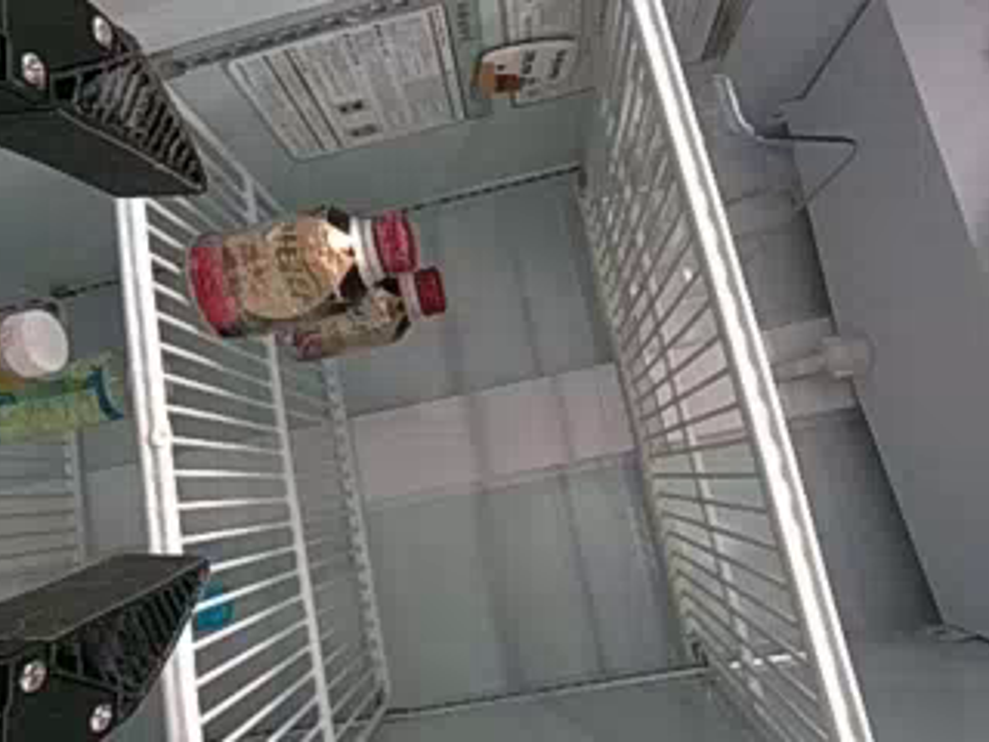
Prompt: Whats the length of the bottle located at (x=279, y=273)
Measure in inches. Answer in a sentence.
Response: I'd put the bottle located at (x=279, y=273) at 5.2in.

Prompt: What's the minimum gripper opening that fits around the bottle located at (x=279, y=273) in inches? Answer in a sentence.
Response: I'd put it at 2.4in.

